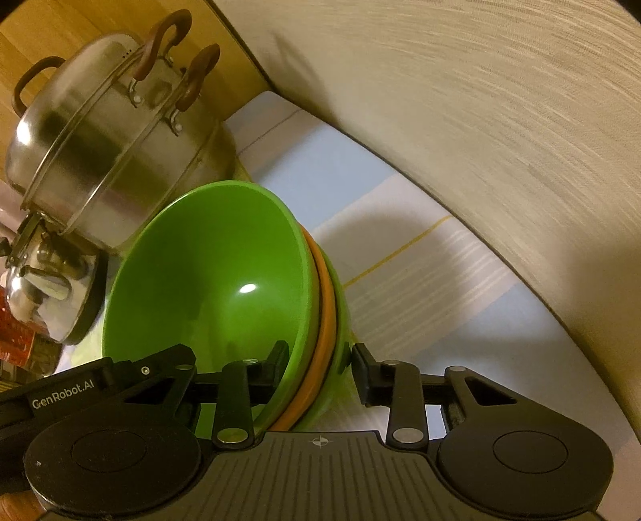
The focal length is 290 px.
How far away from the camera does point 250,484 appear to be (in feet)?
0.142

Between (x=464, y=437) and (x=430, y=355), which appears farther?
(x=430, y=355)

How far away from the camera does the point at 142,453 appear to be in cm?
4.5

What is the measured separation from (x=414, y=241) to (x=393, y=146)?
0.099 metres

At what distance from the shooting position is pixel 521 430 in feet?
0.167

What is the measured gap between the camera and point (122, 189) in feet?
0.875

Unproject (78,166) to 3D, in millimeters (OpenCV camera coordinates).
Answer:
(-250, -116, 221)

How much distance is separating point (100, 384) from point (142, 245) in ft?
0.298

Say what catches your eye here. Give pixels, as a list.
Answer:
- kettle (43,289)

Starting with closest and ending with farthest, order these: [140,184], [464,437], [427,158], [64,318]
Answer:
[464,437] < [427,158] < [140,184] < [64,318]

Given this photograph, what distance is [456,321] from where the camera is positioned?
7.51 inches

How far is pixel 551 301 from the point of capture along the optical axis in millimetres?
160

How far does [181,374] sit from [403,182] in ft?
0.808

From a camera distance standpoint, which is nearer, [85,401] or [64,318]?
[85,401]

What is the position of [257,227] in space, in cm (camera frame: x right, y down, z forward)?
(-3.4, -2.8, 16.5)

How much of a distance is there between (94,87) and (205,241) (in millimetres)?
227

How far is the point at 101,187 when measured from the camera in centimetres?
24.9

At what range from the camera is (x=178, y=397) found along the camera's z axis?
0.070 m
